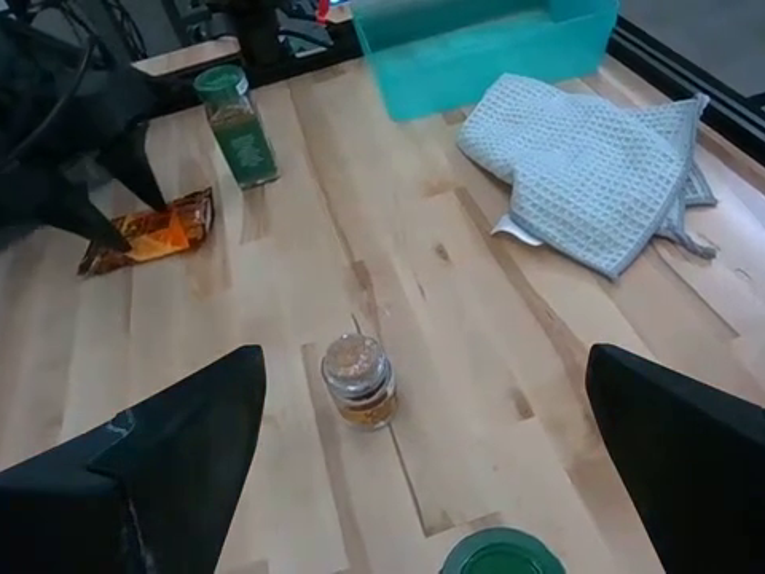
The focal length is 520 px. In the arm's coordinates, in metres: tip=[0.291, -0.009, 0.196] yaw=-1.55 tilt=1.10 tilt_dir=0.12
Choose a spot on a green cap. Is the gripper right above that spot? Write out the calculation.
Green cap: pixel (499, 550)
Spot straight below the gripper: (473, 526)
Error right in the image ≈ 0.008 m
Error up in the image ≈ -0.009 m
Image right, in the arm's axes = (cos(yaw), sin(yaw)) = (cos(-1.55), sin(-1.55)) = (0.021, -1.000)
Image up, in the arm's axes = (-sin(yaw), cos(yaw)) = (1.000, 0.021)
Move = error right × image right + error up × image up = 0.008 × (0.021, -1.000) + (-0.009) × (1.000, 0.021) = (-0.009, -0.008) m
New position = tip + move = (0.291, -0.009) + (-0.009, -0.008) = (0.282, -0.017) m
Distance to move = √((-0.009)² + (-0.008)²) = 0.012 m
Lined up (within 0.02 m)? 0.012 < 0.02, so yes
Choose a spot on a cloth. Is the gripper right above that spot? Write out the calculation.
Cloth: pixel (592, 158)
Spot straight below the gripper: (473, 526)
Error right in the image ≈ 0.122 m
Error up in the image ≈ 0.303 m
Image right, in the arm's axes = (cos(yaw), sin(yaw)) = (cos(-1.55), sin(-1.55)) = (0.021, -1.000)
Image up, in the arm's axes = (-sin(yaw), cos(yaw)) = (1.000, 0.021)
Move = error right × image right + error up × image up = 0.122 × (0.021, -1.000) + 0.303 × (1.000, 0.021) = (0.306, -0.116) m
New position = tip + move = (0.291, -0.009) + (0.306, -0.116) = (0.597, -0.125) m
Distance to move = √(0.306² + (-0.116)²) = 0.327 m
Lined up (within 0.02 m)? 0.327 ≥ 0.02, so no
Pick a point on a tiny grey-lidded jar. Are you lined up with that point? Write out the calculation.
Tiny grey-lidded jar: pixel (357, 373)
Spot straight below the gripper: (473, 526)
Error right in the image ≈ -0.059 m
Error up in the image ≈ 0.099 m
Image right, in the arm's axes = (cos(yaw), sin(yaw)) = (cos(-1.55), sin(-1.55)) = (0.021, -1.000)
Image up, in the arm's axes = (-sin(yaw), cos(yaw)) = (1.000, 0.021)
Move = error right × image right + error up × image up = -0.059 × (0.021, -1.000) + 0.099 × (1.000, 0.021) = (0.098, 0.061) m
New position = tip + move = (0.291, -0.009) + (0.098, 0.061) = (0.389, 0.052) m
Distance to move = √(0.098² + 0.061²) = 0.115 m
Lined up (within 0.02 m)? 0.115 ≥ 0.02, so no
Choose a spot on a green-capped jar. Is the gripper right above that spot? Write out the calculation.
Green-capped jar: pixel (220, 85)
Spot straight below the gripper: (473, 526)
Error right in the image ≈ -0.180 m
Error up in the image ≈ 0.366 m
Image right, in the arm's axes = (cos(yaw), sin(yaw)) = (cos(-1.55), sin(-1.55)) = (0.021, -1.000)
Image up, in the arm's axes = (-sin(yaw), cos(yaw)) = (1.000, 0.021)
Move = error right × image right + error up × image up = -0.180 × (0.021, -1.000) + 0.366 × (1.000, 0.021) = (0.362, 0.188) m
New position = tip + move = (0.291, -0.009) + (0.362, 0.188) = (0.653, 0.179) m
Distance to move = √(0.362² + 0.188²) = 0.408 m
Lined up (within 0.02 m)? 0.408 ≥ 0.02, so no
